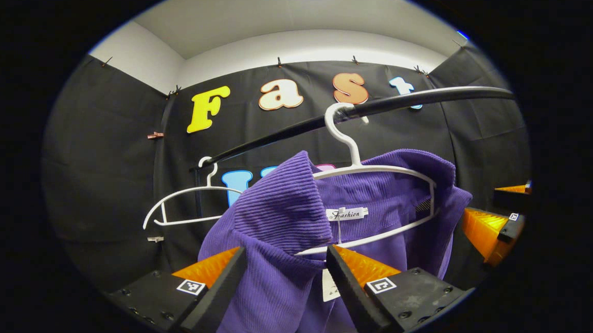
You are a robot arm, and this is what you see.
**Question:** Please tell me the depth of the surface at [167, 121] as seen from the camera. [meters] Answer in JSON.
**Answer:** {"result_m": 0.820}

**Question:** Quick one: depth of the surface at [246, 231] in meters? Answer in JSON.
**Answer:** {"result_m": 0.141}

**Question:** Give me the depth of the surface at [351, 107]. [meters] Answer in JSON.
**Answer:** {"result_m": 0.185}

